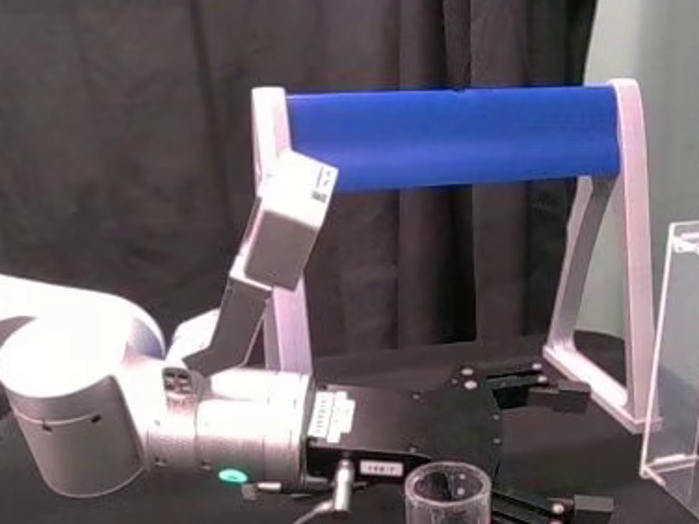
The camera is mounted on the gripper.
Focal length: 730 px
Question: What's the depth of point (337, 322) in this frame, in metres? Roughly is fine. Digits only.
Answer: 1.17

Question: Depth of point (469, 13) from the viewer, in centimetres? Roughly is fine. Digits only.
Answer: 95

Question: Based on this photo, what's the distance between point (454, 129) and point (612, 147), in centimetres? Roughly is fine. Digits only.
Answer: 13

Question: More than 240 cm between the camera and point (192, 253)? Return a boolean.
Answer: false

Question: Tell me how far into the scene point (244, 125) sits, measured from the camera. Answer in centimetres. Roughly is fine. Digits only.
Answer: 118

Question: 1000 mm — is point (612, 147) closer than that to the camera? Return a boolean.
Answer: true

